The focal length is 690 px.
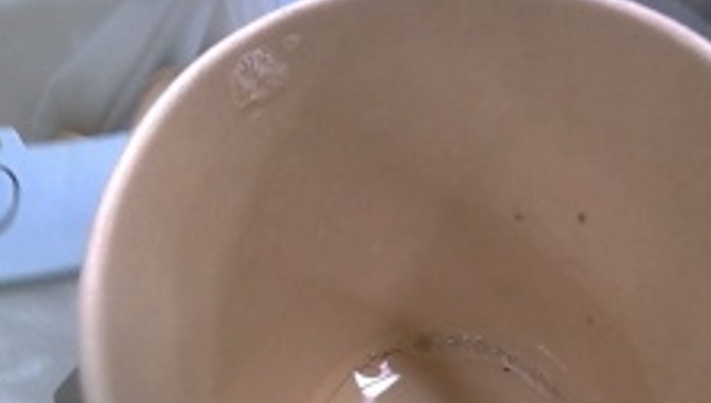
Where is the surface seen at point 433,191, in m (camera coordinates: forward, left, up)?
(0.127, -0.014, 0.002)

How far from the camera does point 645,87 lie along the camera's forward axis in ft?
0.30

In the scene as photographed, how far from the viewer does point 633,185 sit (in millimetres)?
98

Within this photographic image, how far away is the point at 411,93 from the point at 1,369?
14.2 centimetres

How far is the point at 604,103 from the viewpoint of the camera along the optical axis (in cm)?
9.6

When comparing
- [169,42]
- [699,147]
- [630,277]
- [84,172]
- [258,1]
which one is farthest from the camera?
[169,42]

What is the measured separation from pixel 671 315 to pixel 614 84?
35mm

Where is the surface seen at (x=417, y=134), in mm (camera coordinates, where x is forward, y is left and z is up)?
(114, -10, 11)

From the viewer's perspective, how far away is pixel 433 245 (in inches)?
5.54

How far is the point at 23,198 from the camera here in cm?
16.9

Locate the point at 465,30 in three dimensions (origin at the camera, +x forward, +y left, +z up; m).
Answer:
(0.097, -0.015, 0.023)

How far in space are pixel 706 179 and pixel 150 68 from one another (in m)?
0.31

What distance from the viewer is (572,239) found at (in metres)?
0.12

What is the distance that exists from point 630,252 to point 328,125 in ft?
0.17

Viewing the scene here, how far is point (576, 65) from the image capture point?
0.10 meters

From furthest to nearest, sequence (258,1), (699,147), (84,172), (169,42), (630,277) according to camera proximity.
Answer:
(169,42) > (258,1) > (84,172) > (630,277) > (699,147)

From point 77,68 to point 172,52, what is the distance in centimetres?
4.8

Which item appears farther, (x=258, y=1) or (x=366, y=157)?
(x=258, y=1)

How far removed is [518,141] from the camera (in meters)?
0.11

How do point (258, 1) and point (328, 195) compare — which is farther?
point (258, 1)

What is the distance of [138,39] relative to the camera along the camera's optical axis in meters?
0.34
